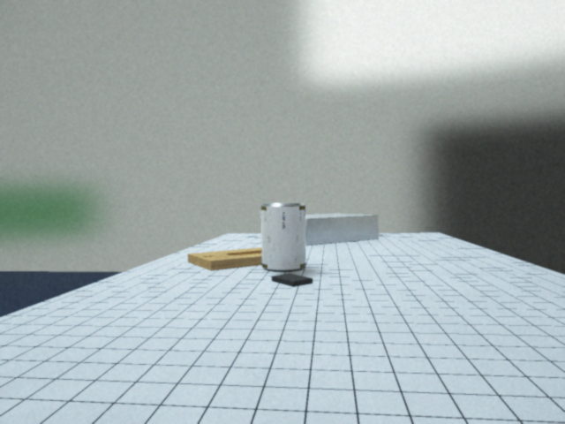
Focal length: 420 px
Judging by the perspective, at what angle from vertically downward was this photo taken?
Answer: About 88 deg.
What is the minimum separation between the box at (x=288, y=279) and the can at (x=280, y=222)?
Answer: About 0.047 meters.
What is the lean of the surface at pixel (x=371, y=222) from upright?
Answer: About 0 deg.
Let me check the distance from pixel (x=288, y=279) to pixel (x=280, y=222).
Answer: About 0.120 meters.
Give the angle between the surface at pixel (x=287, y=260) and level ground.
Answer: About 90 deg.
